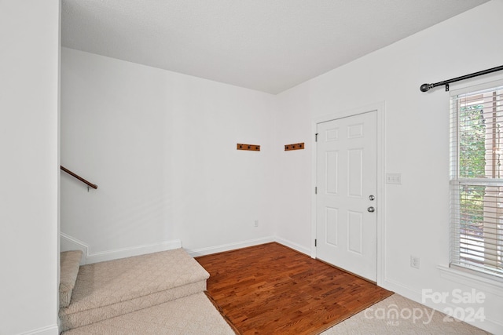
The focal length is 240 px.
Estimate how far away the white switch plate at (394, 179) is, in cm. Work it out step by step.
Endpoints: (385, 178), (401, 178)
True size ≈ 16.8 cm
Size in the image = 401 - 385 = 16 px
Depth = focal length · true size / size in the image = 240 · 16.8 / 16 = 252.0 cm
